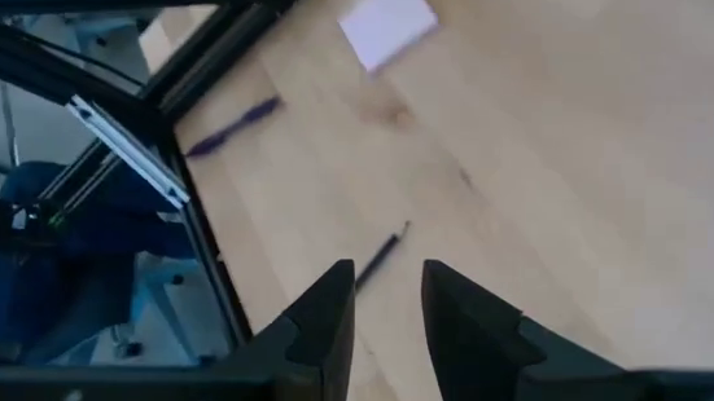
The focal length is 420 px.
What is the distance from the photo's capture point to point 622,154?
0.922 feet

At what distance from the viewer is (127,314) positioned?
1.09 meters

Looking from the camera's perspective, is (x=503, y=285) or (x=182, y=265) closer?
(x=503, y=285)

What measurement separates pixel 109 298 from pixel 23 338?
0.21 metres

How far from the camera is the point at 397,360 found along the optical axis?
31.6cm

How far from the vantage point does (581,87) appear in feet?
1.00

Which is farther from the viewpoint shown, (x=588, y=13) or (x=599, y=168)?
(x=588, y=13)

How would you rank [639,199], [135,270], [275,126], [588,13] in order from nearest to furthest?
[639,199], [588,13], [275,126], [135,270]

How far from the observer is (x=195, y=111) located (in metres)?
0.51

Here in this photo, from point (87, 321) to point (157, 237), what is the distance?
10.41 inches

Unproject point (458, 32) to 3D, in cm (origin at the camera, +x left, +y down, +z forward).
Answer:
(-8.8, -14.6, 36.5)

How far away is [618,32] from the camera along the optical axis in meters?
0.30

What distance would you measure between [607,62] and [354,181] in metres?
0.21

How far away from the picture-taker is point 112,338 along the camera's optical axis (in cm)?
142.6

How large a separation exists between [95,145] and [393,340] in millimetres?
470

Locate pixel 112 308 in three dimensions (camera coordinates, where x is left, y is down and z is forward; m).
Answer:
(0.631, 0.279, 1.060)

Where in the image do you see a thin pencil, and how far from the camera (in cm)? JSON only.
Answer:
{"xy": [380, 256], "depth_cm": 34.2}

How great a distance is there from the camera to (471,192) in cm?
32.3
